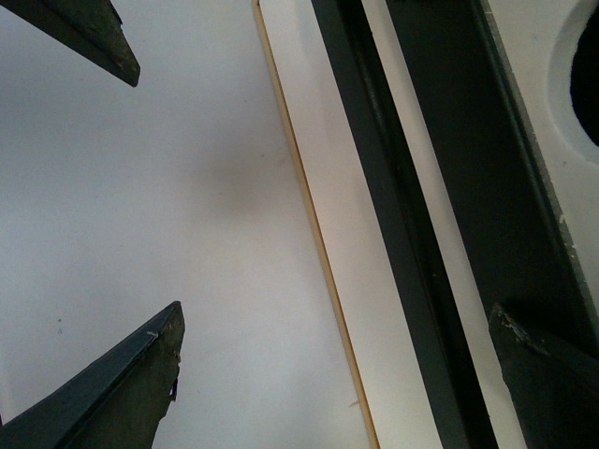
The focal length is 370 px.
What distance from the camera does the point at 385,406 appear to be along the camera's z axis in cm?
20.1

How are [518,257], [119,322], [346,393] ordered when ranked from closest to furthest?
[518,257]
[119,322]
[346,393]

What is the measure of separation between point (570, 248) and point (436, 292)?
3.5 cm

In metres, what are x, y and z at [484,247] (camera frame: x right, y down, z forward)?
(0.050, 0.005, 0.100)

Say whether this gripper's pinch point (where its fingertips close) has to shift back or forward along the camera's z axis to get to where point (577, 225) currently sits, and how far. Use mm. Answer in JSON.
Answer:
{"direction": "back", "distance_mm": 18}

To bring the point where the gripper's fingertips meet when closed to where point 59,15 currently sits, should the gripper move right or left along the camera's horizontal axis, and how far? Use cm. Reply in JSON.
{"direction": "left", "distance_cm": 6.5}

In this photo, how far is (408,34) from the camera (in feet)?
0.33

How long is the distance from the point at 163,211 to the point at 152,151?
0.129ft

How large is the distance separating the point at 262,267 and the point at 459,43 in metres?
0.17

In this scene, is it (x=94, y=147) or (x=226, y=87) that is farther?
(x=226, y=87)

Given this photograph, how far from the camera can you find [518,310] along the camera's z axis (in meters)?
0.09

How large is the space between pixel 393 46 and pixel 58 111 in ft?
0.67

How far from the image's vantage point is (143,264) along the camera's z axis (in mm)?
218

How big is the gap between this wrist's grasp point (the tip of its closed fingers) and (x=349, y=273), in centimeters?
11.0

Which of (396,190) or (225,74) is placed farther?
(225,74)

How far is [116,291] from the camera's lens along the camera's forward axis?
21.2 cm

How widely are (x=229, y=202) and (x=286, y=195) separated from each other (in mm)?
38

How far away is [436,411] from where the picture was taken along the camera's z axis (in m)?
0.11

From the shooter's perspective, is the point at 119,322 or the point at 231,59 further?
the point at 231,59

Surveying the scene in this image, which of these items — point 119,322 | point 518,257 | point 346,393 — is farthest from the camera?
point 346,393

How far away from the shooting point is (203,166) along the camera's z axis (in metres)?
0.24

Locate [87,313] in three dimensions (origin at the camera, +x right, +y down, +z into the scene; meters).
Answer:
(-0.118, 0.047, 0.206)

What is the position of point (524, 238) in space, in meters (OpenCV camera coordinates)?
(0.054, 0.002, 0.088)

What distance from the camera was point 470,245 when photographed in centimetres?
10.3

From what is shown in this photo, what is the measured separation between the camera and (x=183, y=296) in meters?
0.22

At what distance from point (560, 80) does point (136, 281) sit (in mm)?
212

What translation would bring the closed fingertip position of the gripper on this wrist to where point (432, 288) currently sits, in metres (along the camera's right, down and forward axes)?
(0.030, -0.005, 0.006)
